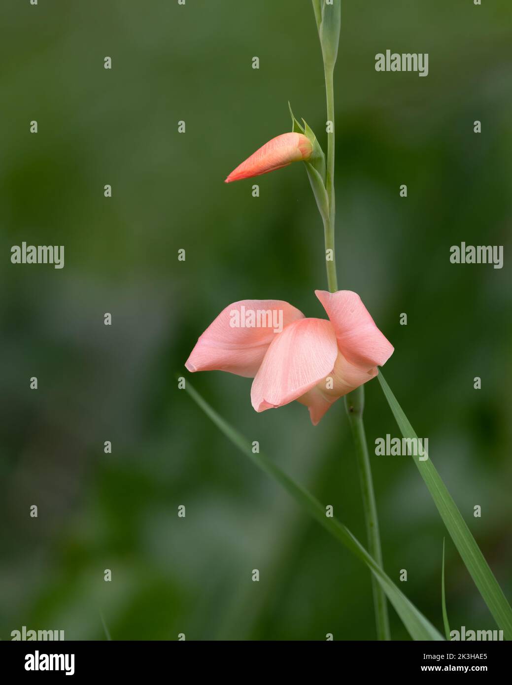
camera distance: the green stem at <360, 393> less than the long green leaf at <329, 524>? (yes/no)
No
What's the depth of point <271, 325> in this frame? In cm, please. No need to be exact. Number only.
35
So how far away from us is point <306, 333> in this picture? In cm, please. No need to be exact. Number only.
34
